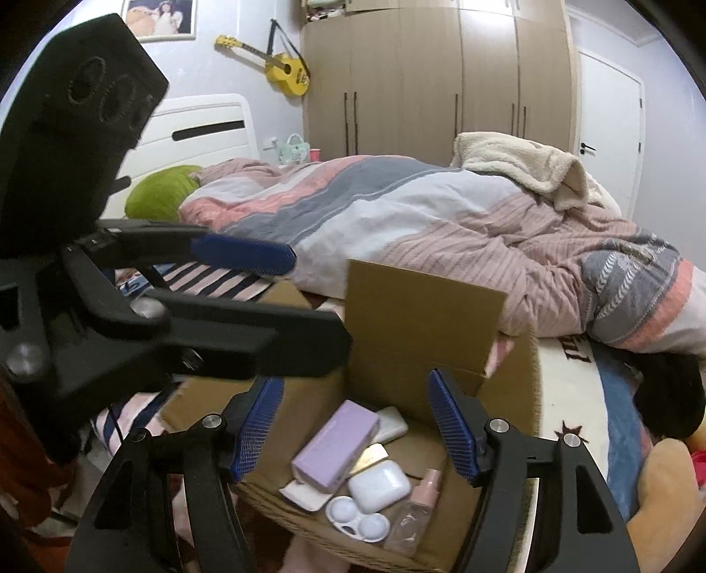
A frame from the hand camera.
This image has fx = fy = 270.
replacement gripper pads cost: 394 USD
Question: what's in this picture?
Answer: Black gripper jaws with blue pads are held over an open container of small items, with a messy bed behind.

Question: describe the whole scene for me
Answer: A bedroom with a rumpled bed, a tall wooden wardrobe, a white door and a yellow guitar-like instrument on the wall. In front, a black gripper with blue pads is over an open cardboard box holding a purple box, a small bottle with a pink cap and some white cases.

Question: Give me the depth of the white earbud case @ 380,485. Measure in mm. Just the number.
Answer: 202

Question: Give me the depth of the cream blanket @ 520,167. Measure in mm. Just the number.
Answer: 535

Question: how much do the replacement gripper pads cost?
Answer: The replacement gripper pads cost 394 USD.

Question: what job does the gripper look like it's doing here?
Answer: It looks like it's putting small items into a box or picking them out.

Question: how much behind the purple rectangular case @ 335,445 is the flat white case @ 391,423
Measure in mm. Just the number.
Answer: 44

